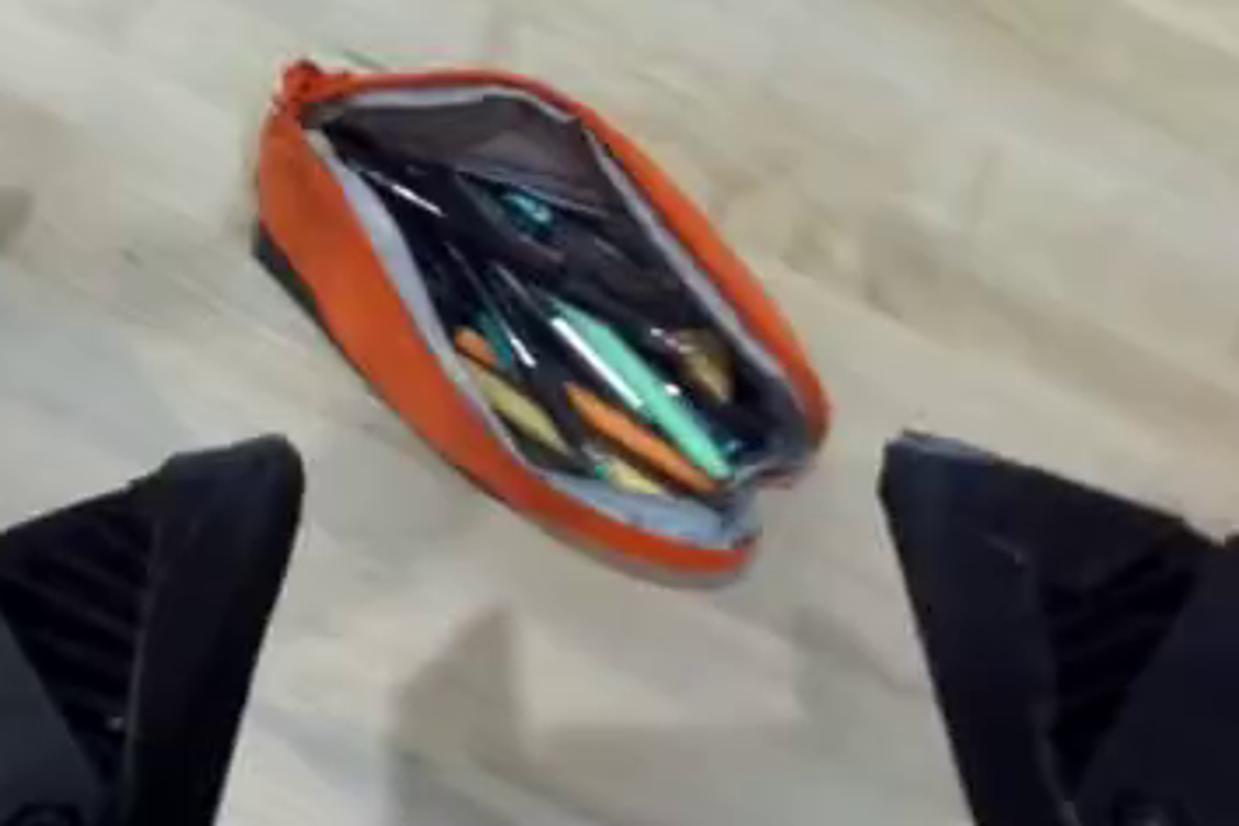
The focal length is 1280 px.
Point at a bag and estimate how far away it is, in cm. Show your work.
Position in the image: (537, 309)
Endpoints: (299, 63), (755, 518)
Size in the image = √((755 - 299)² + (518 - 63)²) = 644 px
Physical size ≈ 22.1 cm
Depth = focal length × physical size / size in the image = 1280 × 22.1 / 644 = 43.9 cm
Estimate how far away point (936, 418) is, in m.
0.502
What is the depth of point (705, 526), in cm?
43.9
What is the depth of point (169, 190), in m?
0.497
